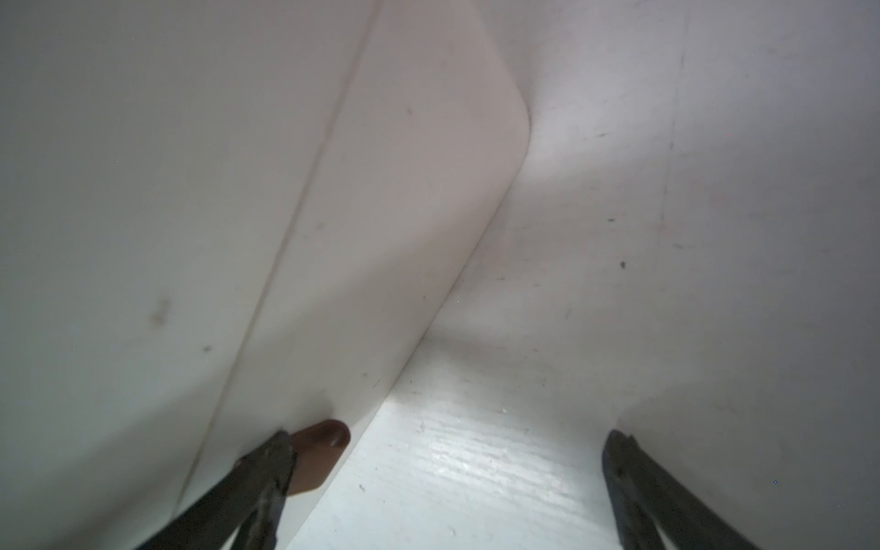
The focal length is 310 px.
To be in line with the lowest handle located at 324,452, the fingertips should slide 4.0cm left.
